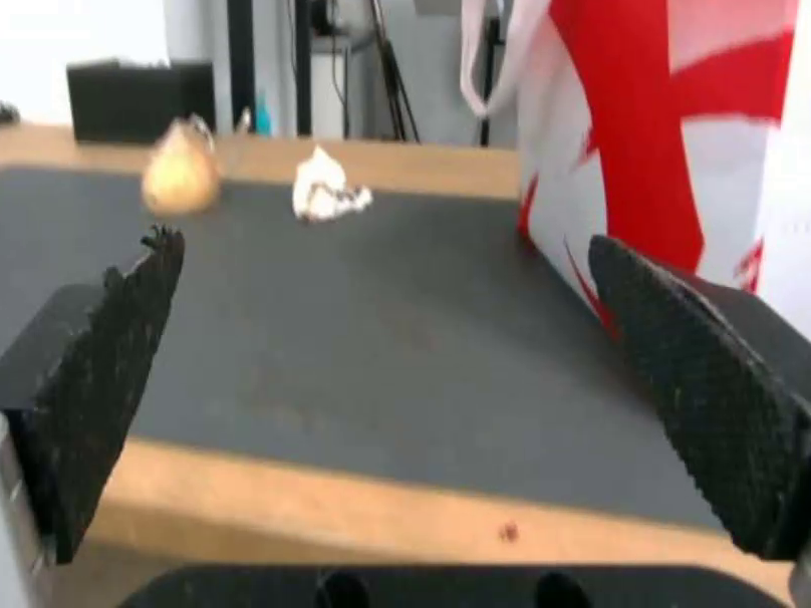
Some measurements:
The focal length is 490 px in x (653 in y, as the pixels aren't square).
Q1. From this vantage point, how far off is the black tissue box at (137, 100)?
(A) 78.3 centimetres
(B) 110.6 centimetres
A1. (A) 78.3 centimetres

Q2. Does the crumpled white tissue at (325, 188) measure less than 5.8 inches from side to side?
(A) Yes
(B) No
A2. (A) Yes

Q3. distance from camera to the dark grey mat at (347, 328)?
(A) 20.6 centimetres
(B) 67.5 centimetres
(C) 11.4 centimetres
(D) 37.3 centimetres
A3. (D) 37.3 centimetres

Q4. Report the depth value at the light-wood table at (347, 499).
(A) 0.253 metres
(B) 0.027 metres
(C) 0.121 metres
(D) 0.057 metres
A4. (A) 0.253 metres

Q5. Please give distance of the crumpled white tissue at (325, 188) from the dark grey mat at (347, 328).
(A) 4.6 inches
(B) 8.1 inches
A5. (B) 8.1 inches

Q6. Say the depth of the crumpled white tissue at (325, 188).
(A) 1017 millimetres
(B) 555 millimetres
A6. (B) 555 millimetres

